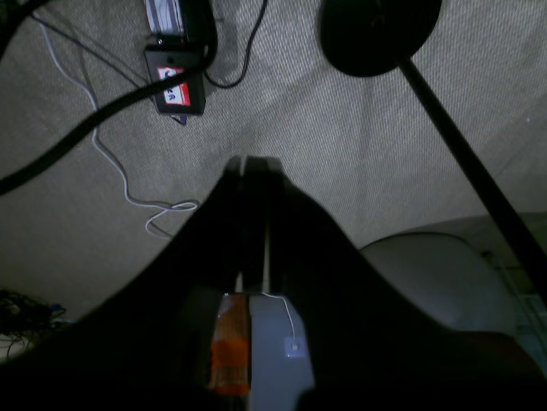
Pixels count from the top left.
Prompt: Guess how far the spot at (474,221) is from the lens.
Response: 1176 mm

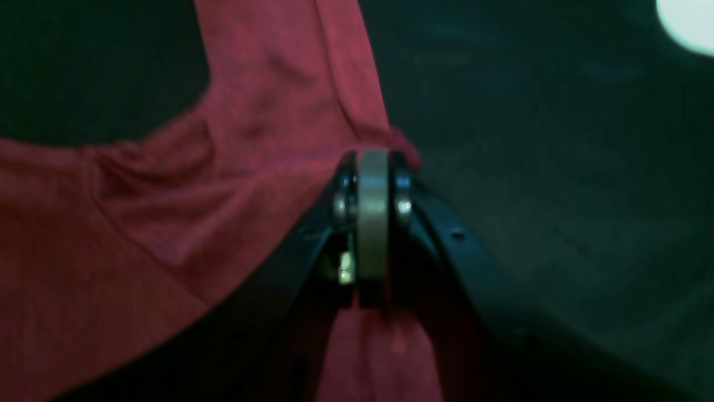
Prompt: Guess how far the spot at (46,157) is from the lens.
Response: 180 mm

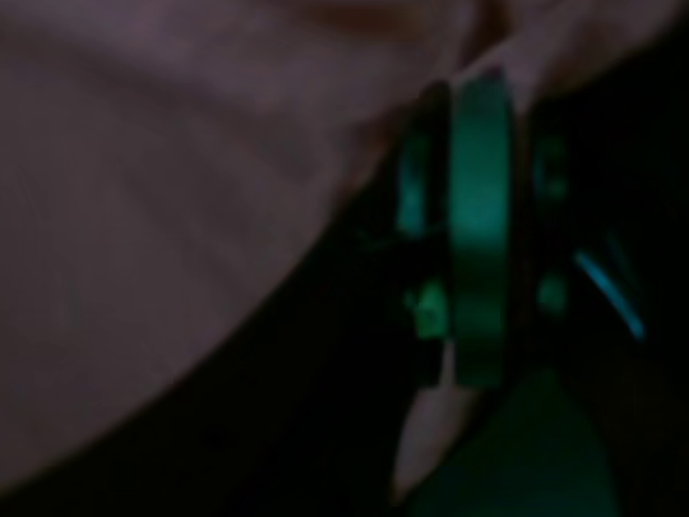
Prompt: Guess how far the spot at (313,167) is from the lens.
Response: 167 mm

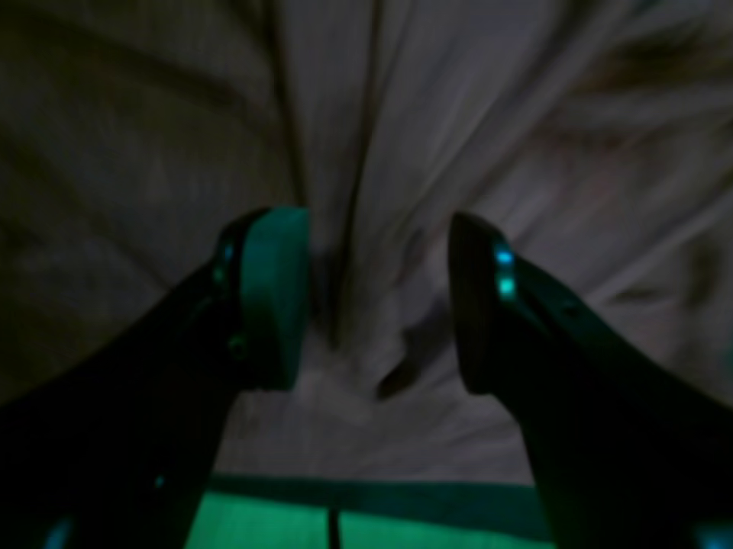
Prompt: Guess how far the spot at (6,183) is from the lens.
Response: 131 mm

